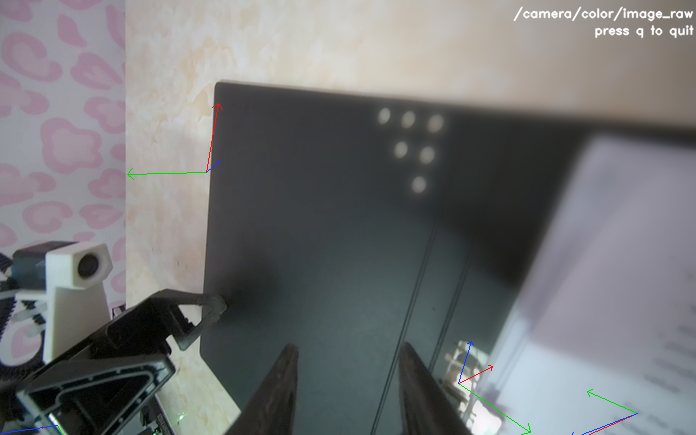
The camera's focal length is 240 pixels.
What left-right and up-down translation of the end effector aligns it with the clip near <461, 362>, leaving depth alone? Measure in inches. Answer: right: 2.4 in, down: 1.2 in
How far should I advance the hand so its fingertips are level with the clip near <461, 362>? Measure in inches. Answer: 0.7 in
